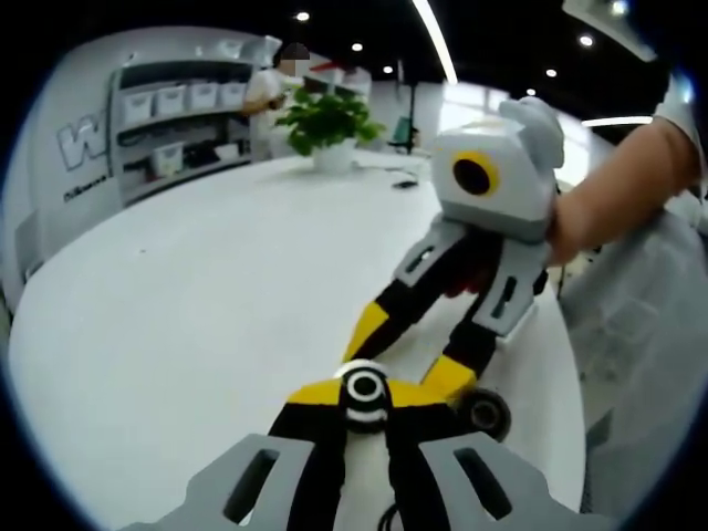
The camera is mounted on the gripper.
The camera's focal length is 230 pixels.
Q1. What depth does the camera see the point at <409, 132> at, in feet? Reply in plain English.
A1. It's roughly 5.8 ft from the lens.

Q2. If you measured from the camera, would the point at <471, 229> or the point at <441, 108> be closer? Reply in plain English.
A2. The point at <471, 229> is the nearer one.

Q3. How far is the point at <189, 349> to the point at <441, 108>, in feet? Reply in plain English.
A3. Around 18.2 ft.

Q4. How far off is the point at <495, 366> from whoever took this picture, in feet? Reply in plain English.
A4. Somewhere near 0.5 ft.

